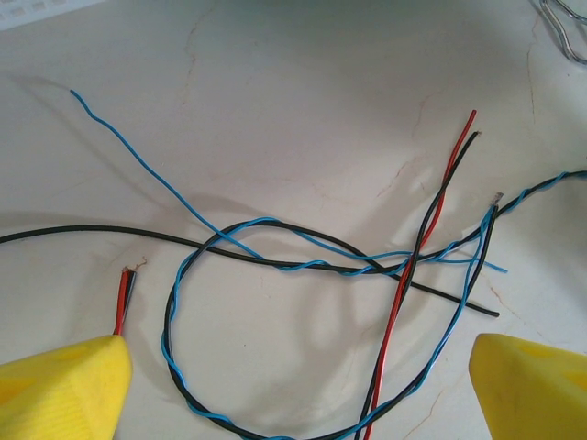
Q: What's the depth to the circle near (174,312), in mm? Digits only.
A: 200
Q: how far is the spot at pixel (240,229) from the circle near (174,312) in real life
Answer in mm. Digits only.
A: 59
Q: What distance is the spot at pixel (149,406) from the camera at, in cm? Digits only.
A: 18.9
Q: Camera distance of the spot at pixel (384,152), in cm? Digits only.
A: 25.0
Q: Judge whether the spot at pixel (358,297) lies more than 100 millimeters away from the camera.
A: Yes
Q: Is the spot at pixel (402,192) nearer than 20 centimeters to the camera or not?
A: No
